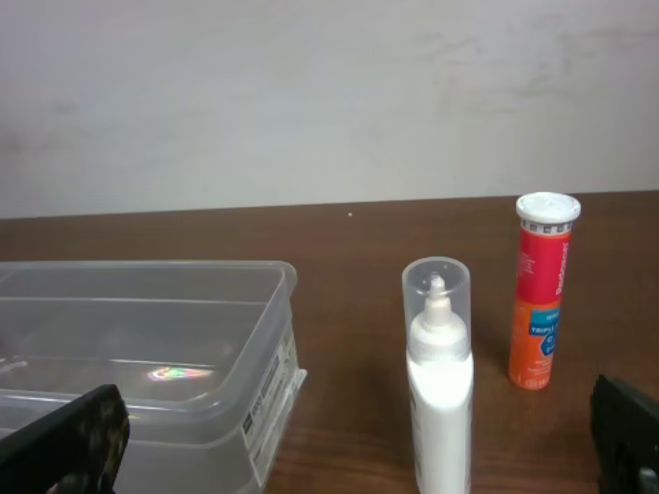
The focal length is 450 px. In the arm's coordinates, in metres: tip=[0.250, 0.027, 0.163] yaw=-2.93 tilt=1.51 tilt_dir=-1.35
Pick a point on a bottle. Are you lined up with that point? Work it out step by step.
Bottle: pixel (434, 275)
Where the gripper would land if it went straight down: below the picture
Gap right in the picture ≈ 0.037 m
Gap up in the picture ≈ 0.108 m
Picture right, in the arm's axes = (cos(yaw), sin(yaw)) = (cos(-2.93), sin(-2.93)) = (-0.978, -0.210)
Picture up, in the arm's axes = (-sin(yaw), cos(yaw)) = (0.210, -0.978)
Move = gap right · picture right + gap up · picture up = 0.037 · (-0.978, -0.210) + 0.108 · (0.210, -0.978) = (-0.014, -0.113) m
New position = tip + move = (0.250, 0.027) + (-0.014, -0.113) = (0.236, -0.086) m
Distance to move = √((-0.014)² + (-0.113)²) = 0.114 m
Lined up (within 0.02 m)? 0.114 ≥ 0.02, so no
